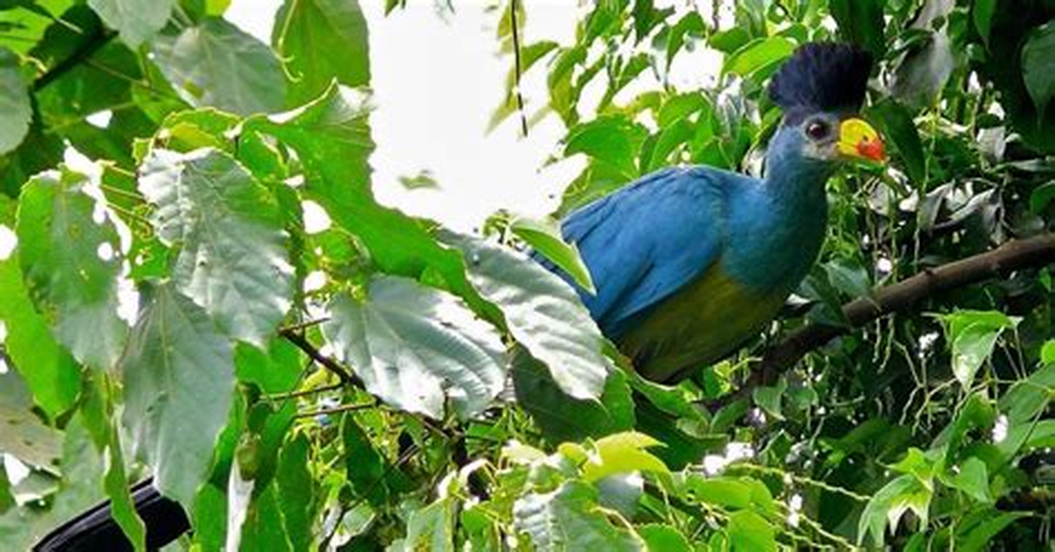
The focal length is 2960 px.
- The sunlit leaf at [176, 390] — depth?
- 210 centimetres
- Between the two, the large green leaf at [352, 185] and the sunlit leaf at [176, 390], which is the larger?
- the large green leaf
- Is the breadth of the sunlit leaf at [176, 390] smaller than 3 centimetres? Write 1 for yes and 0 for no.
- 0
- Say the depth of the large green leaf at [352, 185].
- 219 centimetres
